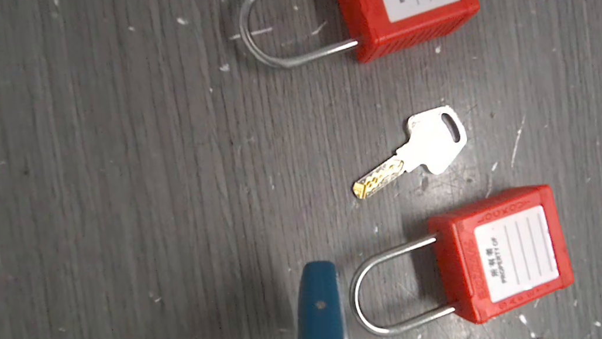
Q1. Starting a slow downward pan at the top of the picture, which would a viewer see before the other: the red padlock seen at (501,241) or the small key seen at (434,129)?
Options: the small key | the red padlock
A1. the small key

Q2. Suppose the gripper picks items starting from the bottom of the frame and working up. Which of the small key seen at (434,129) or the red padlock does it pick first?
Options: the small key | the red padlock
A2. the red padlock

Q3. If every pixel's x were replaced by width minus x, which side would the red padlock land on, left or right?
Options: right | left
A3. left

